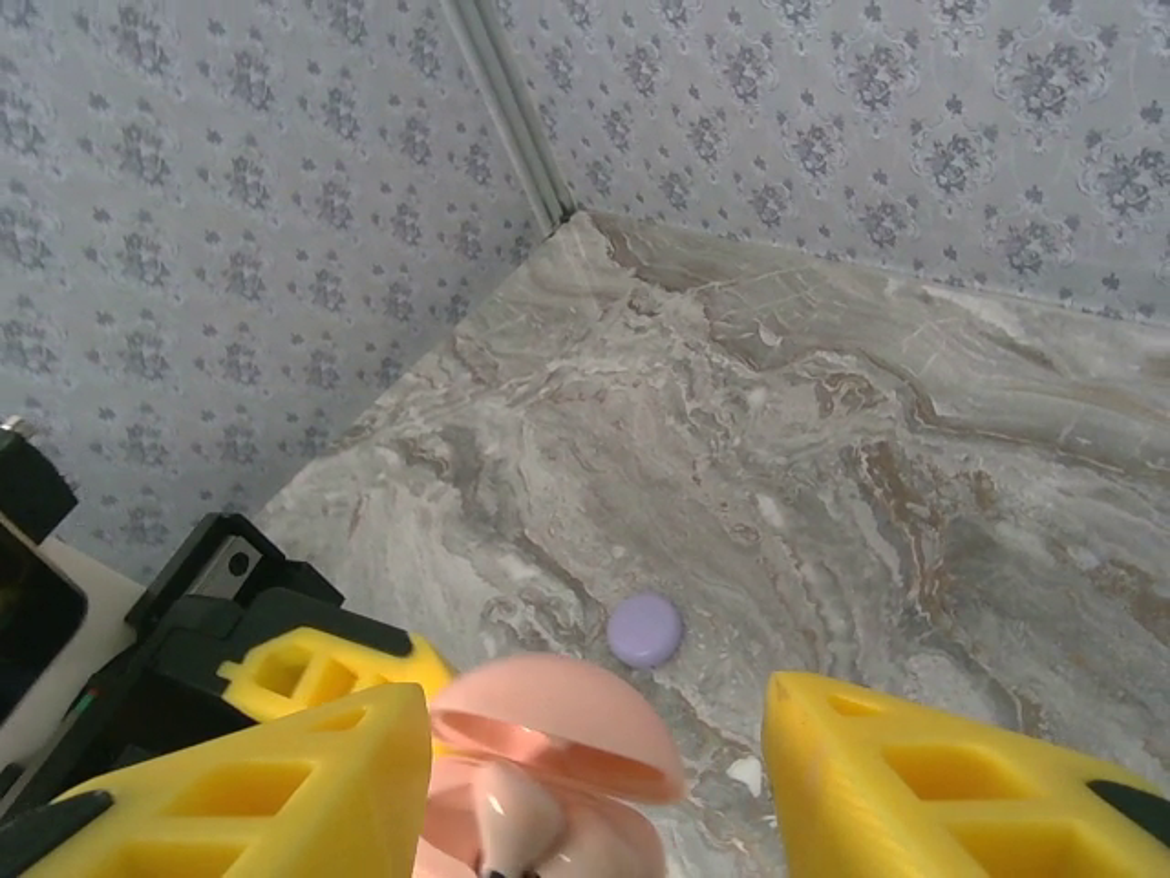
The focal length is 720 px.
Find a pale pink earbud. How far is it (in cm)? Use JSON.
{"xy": [518, 813], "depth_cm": 11.8}
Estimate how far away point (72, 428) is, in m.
0.628
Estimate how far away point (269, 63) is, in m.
0.641
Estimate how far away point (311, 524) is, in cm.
67.0
